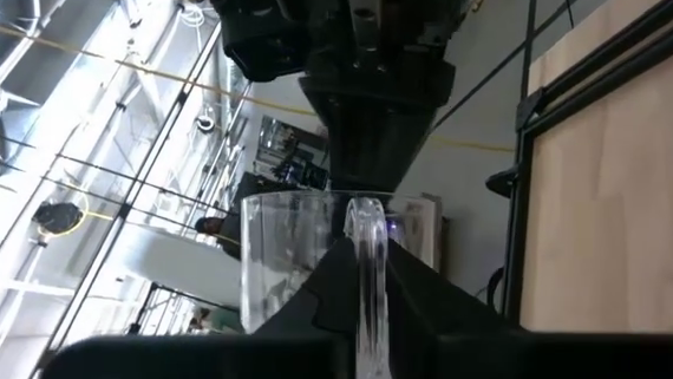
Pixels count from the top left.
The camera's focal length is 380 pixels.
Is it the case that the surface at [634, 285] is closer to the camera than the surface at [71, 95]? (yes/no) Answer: Yes
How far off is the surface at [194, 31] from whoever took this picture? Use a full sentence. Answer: The depth of the surface at [194, 31] is 4.20 metres.
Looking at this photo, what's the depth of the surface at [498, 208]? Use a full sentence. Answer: The depth of the surface at [498, 208] is 2.22 metres.
